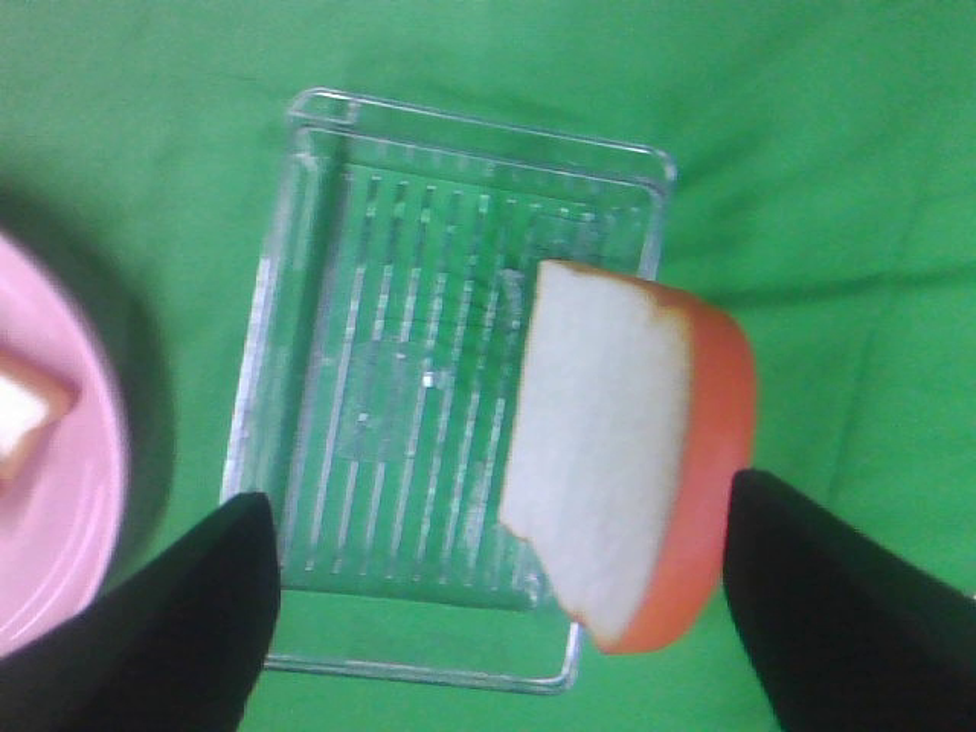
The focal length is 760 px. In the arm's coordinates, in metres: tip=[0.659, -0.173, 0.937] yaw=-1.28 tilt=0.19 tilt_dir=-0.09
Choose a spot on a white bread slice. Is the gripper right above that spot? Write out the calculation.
White bread slice: pixel (632, 438)
Spot straight below the gripper: (442, 322)
Offset right in the picture ≈ 0.053 m
Offset up in the picture ≈ -0.018 m
Picture right, in the arm's axes = (cos(yaw), sin(yaw)) = (cos(-1.28), sin(-1.28)) = (0.287, -0.958)
Picture up, in the arm's axes = (-sin(yaw), cos(yaw)) = (0.958, 0.287)
Move = offset right · picture right + offset up · picture up = 0.053 · (0.287, -0.958) + (-0.018) · (0.958, 0.287) = (-0.002, -0.056) m
New position = tip + move = (0.659, -0.173) + (-0.002, -0.056) = (0.657, -0.229) m
Distance to move = √((-0.002)² + (-0.056)²) = 0.056 m
Lined up (within 0.02 m)? 0.056 ≥ 0.02, so no
